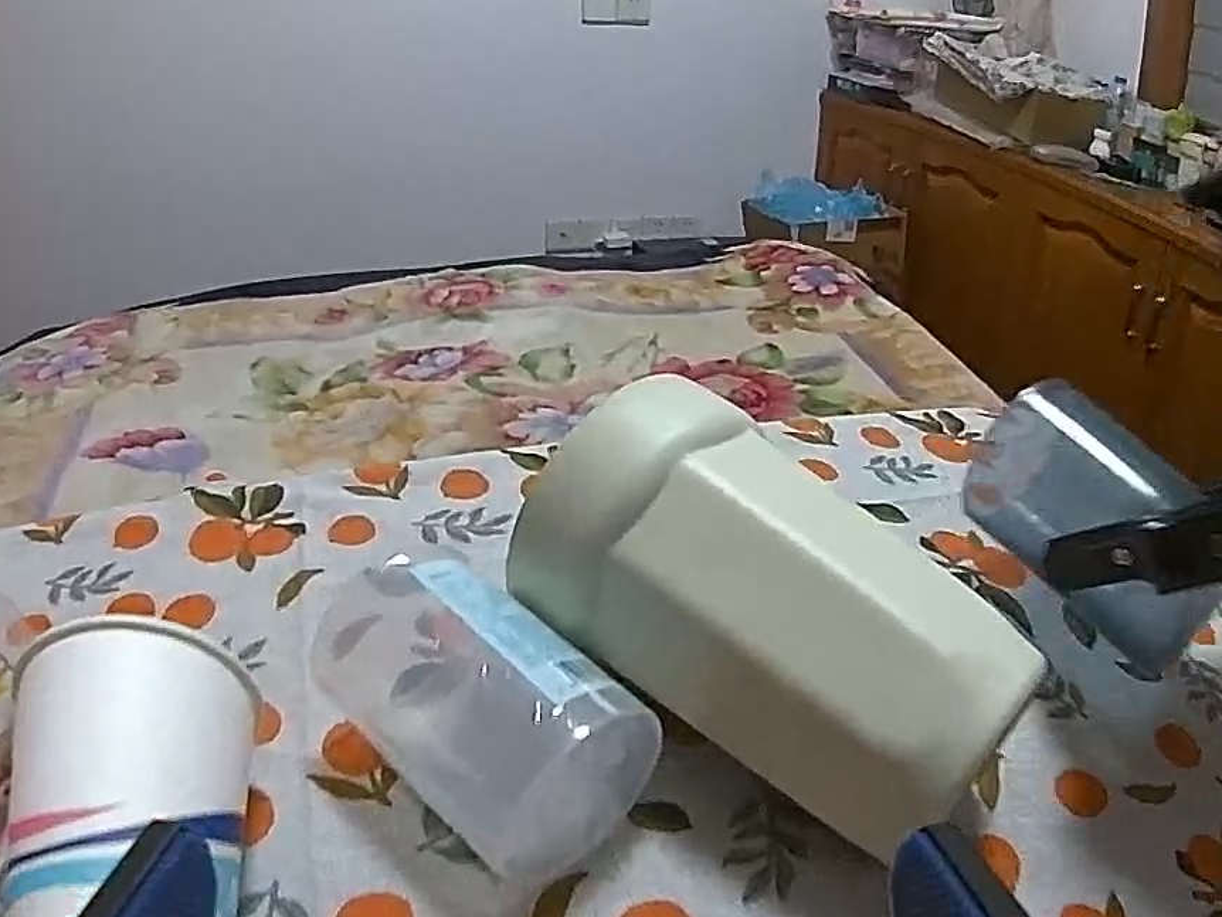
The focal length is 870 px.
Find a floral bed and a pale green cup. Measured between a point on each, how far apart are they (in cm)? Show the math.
Floral bed: pixel (450, 359), depth ≈ 107.9 cm
Pale green cup: pixel (776, 625), depth ≈ 20.2 cm
Gap across the image ≈ 35.7 cm
Depth gap = 107.9 − 20.2 = 87.7 cm
Distance = √(gap across the image² + depth gap²) = √(35.7² + 87.7²) = 94.7 cm
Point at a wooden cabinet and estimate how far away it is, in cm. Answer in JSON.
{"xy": [1062, 241], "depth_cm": 136.0}
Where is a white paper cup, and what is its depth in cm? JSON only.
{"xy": [124, 768], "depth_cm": 17.0}
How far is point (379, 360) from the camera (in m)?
1.080
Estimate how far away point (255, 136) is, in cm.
173.2
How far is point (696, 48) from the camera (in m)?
1.854
